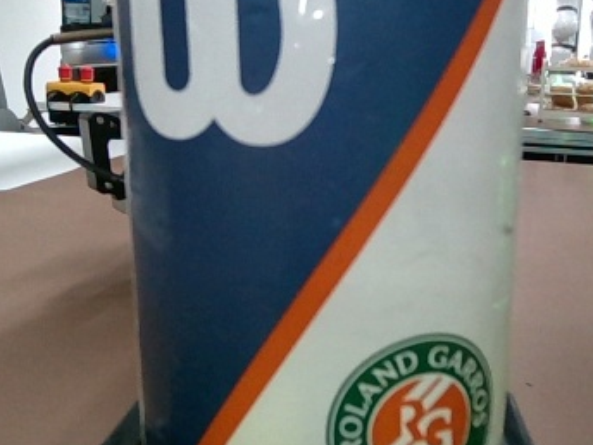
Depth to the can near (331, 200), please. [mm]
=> 91 mm.
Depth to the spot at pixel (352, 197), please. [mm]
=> 91 mm.
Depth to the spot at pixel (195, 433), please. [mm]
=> 107 mm.
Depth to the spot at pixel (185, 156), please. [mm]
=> 96 mm.
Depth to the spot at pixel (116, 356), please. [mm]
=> 395 mm.
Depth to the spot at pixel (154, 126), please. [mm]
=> 99 mm.
